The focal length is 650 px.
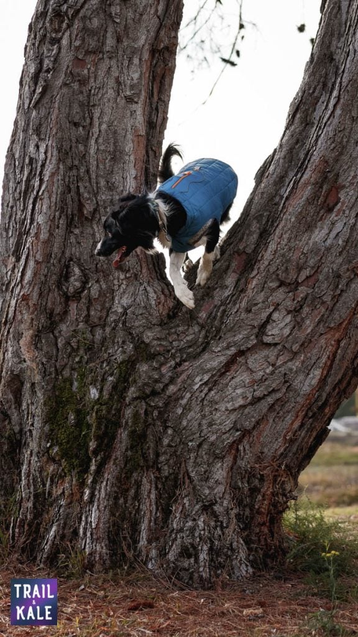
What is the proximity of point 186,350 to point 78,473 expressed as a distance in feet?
3.34

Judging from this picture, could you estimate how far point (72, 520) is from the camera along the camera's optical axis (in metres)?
3.96

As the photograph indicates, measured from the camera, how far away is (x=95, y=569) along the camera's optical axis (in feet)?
12.6

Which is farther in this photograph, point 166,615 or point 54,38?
point 54,38

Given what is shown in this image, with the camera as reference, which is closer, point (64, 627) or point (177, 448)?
point (64, 627)

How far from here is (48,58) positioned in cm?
445

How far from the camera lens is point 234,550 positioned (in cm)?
383

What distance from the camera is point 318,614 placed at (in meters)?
3.27

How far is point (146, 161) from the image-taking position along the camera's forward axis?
15.5 feet

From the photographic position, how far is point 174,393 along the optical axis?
13.0 feet

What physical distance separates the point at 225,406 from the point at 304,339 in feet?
2.03

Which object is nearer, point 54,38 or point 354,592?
point 354,592

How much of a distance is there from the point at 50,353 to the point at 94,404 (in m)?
0.49

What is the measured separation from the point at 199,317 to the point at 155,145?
4.80ft

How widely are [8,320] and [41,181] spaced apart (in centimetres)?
98

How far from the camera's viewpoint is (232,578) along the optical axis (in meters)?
3.79

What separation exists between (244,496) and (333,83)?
261 centimetres

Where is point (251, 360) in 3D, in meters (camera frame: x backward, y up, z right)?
(-3.88, -0.25, 0.44)

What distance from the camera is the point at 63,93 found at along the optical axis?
443 centimetres

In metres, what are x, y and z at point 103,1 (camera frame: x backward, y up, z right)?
(-4.49, 2.20, -0.52)

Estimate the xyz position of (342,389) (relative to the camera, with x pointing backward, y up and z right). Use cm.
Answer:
(-402, -44, 101)
